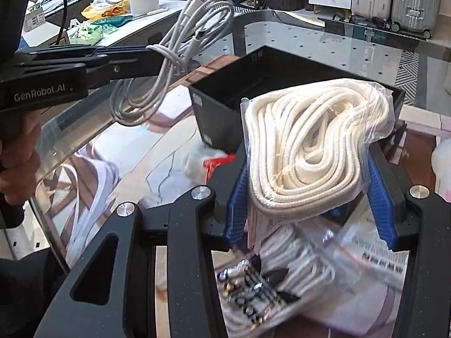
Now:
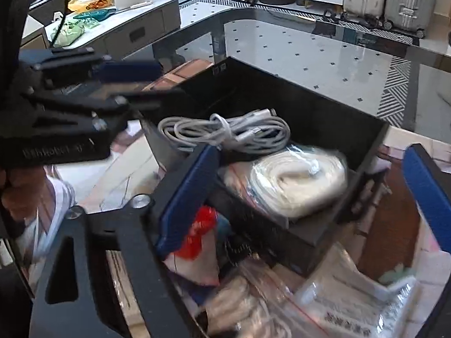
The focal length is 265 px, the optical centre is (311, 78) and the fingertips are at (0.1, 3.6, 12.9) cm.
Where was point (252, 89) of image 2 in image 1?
[275, 80]
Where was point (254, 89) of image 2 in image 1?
[277, 80]
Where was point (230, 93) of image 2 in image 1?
[256, 83]
